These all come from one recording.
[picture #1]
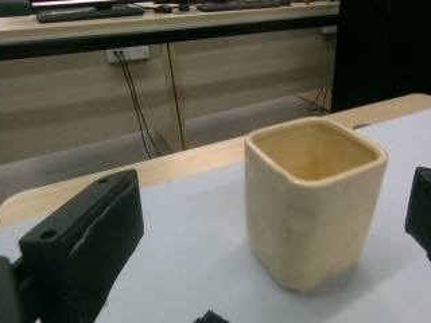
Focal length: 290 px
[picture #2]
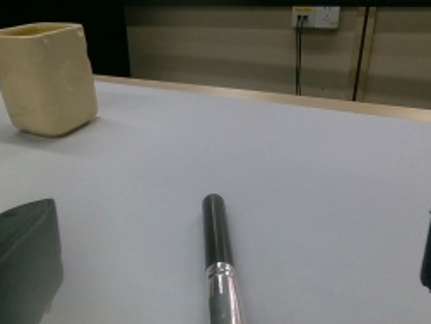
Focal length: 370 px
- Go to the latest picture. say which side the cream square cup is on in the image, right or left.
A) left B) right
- A
